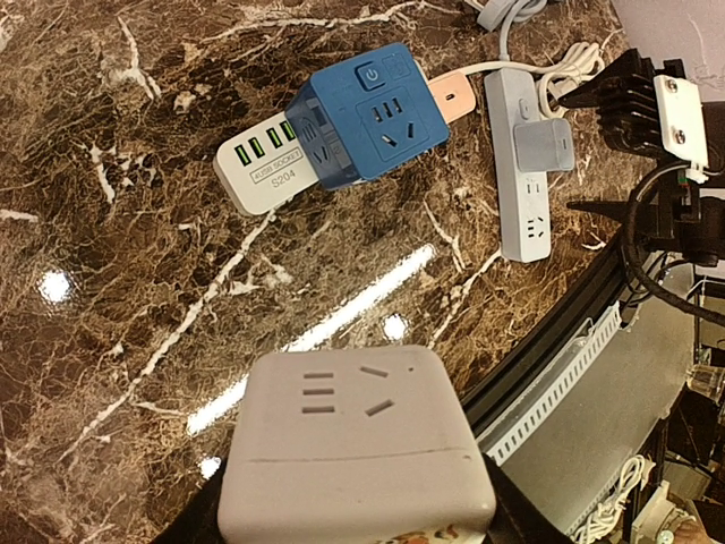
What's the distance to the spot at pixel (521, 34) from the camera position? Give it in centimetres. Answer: Maybe 32.5 centimetres.
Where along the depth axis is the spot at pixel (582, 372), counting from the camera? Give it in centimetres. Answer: 42.7 centimetres, roughly.
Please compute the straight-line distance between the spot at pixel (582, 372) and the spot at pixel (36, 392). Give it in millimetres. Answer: I get 564 millimetres.
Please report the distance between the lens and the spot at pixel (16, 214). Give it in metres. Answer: Its depth is about 0.183 metres.
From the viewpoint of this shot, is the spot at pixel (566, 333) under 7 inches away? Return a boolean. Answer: false
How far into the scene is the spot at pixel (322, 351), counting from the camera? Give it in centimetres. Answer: Approximately 10.5 centimetres.
